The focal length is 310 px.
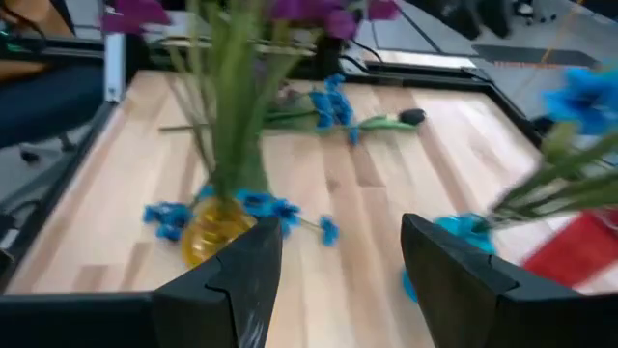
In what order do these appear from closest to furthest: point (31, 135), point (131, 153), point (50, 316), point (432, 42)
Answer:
point (50, 316), point (131, 153), point (31, 135), point (432, 42)

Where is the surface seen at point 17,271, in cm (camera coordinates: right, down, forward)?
(-28.8, 9.3, 30.1)

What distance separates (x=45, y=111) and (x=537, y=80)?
3.694 metres

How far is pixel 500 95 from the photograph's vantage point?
660 millimetres

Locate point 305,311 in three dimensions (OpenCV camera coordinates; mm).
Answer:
(-8, 135, 308)

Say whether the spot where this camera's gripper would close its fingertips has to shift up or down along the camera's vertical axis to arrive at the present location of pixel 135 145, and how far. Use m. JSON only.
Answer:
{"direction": "up", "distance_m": 0.062}

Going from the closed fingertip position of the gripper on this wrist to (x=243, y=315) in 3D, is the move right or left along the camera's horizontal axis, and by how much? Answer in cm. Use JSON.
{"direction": "left", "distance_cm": 2.5}

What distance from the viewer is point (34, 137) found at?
0.893 meters

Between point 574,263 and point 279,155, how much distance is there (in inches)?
14.63

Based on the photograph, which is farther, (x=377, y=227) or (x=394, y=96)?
(x=394, y=96)

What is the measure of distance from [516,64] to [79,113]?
3747mm

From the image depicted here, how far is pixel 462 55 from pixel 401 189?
3.285m

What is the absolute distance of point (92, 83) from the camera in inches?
38.15

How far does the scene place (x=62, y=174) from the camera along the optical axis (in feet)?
1.270

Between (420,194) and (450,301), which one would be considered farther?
(420,194)

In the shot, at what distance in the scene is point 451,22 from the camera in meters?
0.290

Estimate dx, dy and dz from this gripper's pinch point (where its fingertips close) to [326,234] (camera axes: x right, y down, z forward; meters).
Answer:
(0.005, 0.051, 0.259)

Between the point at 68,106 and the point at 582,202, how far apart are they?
1.175 m

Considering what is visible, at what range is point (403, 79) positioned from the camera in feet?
2.155

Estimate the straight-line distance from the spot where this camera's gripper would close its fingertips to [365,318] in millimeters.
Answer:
239

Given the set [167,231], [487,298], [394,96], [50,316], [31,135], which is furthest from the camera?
[31,135]

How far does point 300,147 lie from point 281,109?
0.095m

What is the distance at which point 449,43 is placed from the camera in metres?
3.337

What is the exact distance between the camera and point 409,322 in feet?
1.027

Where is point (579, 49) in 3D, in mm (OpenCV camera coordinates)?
(3122, -1477, 3621)

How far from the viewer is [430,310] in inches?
3.35
